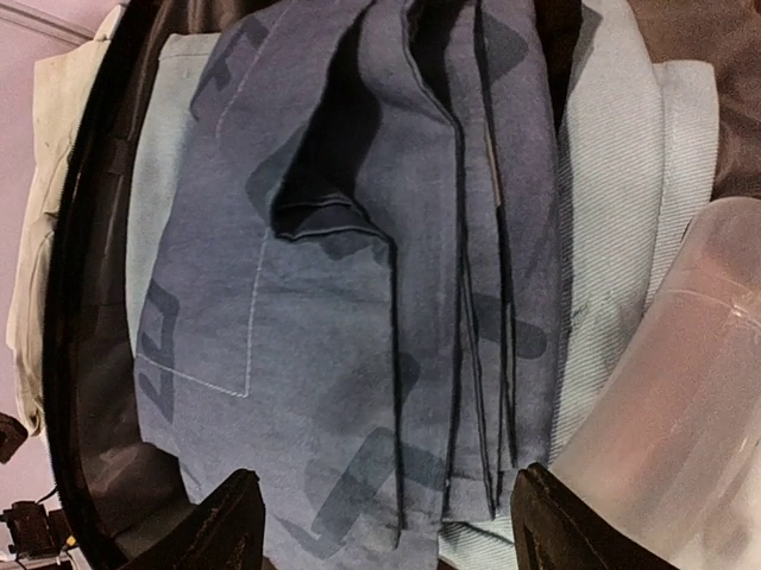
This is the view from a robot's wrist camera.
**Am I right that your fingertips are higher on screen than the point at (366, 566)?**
Yes.

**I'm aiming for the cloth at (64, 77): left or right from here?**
Left.

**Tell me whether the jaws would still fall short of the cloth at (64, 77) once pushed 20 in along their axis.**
No.

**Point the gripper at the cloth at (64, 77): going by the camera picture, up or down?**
Up.

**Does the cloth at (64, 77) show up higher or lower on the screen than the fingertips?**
Higher.

